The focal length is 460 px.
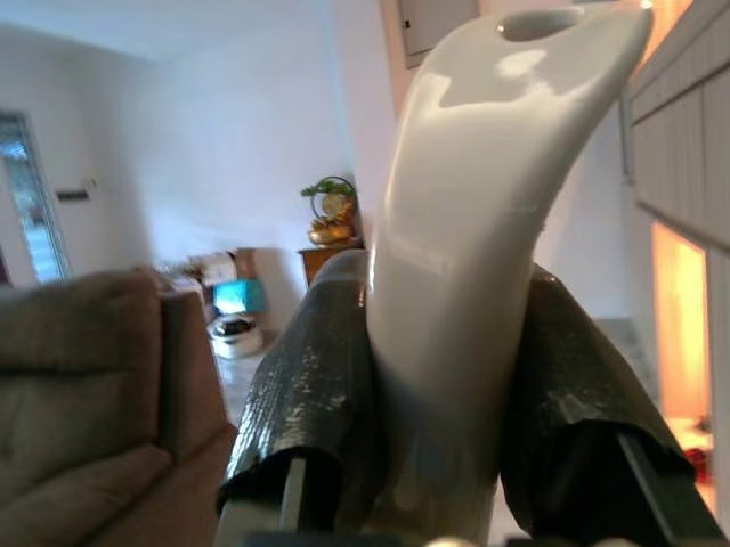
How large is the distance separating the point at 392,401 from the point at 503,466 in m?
0.02

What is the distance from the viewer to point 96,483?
0.92m

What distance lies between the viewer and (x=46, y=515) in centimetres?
87.2

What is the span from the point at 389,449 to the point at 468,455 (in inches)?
0.42

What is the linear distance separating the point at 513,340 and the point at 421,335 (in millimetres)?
12

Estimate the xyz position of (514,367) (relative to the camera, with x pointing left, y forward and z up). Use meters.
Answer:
(-0.019, 0.061, -0.013)

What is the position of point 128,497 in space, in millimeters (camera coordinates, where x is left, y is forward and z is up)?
(482, 935, -465)

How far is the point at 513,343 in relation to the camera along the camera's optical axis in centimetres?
5.9

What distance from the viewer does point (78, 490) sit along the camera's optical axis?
0.91 m

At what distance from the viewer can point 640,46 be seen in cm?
6.1

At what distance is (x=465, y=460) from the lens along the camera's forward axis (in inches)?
2.51

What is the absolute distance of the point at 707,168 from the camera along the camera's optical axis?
1058 mm

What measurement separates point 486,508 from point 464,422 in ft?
0.06

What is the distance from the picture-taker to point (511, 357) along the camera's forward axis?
0.197 feet

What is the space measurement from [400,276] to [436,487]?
31 millimetres

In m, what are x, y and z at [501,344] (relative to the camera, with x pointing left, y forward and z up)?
(-0.017, 0.058, -0.010)

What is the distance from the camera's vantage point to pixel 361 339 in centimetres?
6.2
